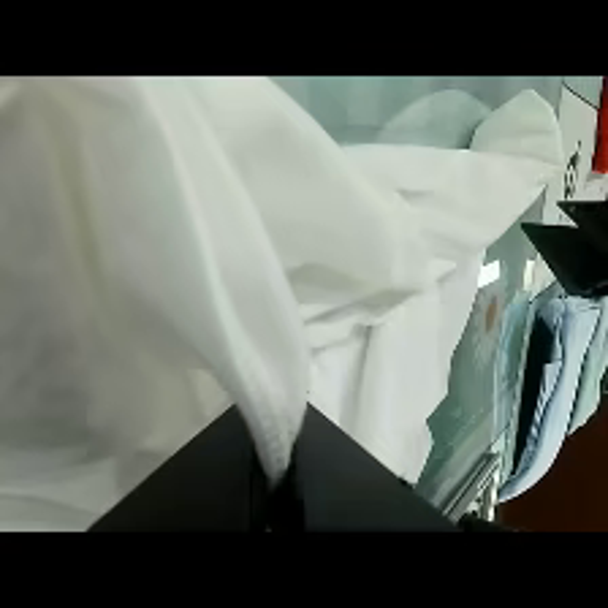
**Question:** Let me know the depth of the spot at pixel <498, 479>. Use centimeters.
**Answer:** 87

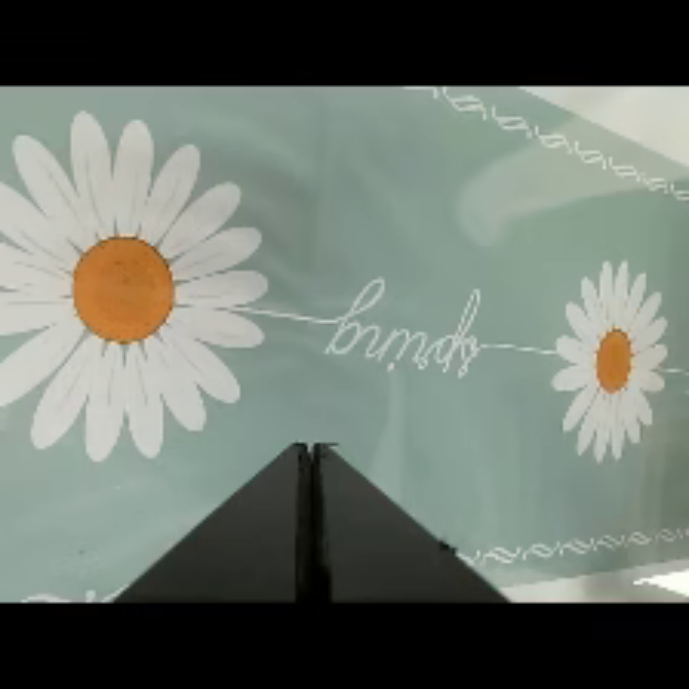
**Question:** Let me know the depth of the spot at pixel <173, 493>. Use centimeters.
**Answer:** 28

